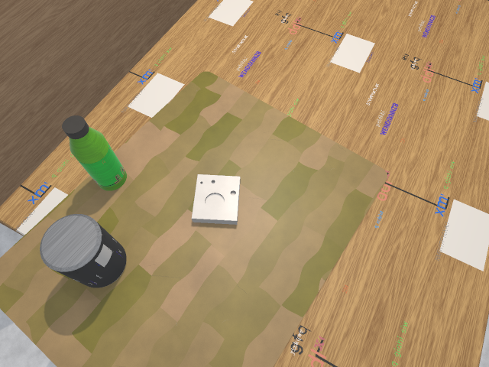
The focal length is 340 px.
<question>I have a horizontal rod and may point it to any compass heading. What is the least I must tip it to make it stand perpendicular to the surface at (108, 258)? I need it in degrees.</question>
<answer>0</answer>
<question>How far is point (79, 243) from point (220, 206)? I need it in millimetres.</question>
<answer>211</answer>
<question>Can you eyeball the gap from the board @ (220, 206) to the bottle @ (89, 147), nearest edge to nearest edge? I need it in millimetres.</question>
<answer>124</answer>
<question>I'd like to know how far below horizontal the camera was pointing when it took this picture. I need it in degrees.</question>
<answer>62</answer>
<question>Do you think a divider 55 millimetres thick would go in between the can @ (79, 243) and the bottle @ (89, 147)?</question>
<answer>Yes.</answer>
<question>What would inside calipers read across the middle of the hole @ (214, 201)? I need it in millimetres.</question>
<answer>32</answer>
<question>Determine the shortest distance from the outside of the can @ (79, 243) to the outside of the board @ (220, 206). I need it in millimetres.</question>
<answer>111</answer>
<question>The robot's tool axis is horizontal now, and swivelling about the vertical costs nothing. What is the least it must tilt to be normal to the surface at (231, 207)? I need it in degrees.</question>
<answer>90</answer>
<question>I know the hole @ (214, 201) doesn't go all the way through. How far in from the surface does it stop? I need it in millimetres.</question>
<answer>4</answer>
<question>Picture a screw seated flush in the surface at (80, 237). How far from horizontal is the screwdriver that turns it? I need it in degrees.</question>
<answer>90</answer>
